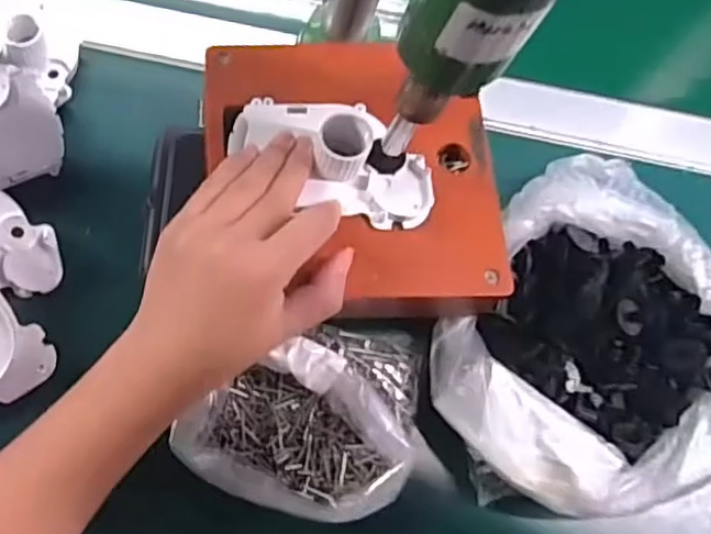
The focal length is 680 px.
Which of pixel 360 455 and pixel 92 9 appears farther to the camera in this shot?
pixel 92 9

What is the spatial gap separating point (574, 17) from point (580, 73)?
82mm

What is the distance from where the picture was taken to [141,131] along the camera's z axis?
1.427 ft

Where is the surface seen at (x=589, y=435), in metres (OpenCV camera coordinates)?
(0.112, 0.086, 0.395)

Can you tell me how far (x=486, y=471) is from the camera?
39.3cm

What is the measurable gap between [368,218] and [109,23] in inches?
9.17

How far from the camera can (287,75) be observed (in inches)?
14.97

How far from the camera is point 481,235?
378mm

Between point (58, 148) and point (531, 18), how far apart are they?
0.914ft

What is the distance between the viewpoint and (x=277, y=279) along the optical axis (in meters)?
0.318

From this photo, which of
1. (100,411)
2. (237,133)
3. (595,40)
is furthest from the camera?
(595,40)

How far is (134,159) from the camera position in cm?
43.0

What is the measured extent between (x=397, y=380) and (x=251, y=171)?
14.3 cm

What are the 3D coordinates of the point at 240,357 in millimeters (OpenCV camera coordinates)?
(-56, 42, 318)

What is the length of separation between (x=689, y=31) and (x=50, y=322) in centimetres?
95.7

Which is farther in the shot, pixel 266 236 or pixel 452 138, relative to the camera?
pixel 452 138

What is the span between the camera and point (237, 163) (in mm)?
345

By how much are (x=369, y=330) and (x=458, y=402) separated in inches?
2.45

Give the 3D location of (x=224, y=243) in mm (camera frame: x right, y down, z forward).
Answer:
(-61, -11, 308)

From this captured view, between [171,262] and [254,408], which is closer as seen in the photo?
[171,262]

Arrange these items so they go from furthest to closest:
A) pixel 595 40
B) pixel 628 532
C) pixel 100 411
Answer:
pixel 595 40, pixel 628 532, pixel 100 411

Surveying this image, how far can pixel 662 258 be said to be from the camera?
1.519 ft

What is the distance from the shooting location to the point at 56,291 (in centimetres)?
38.0
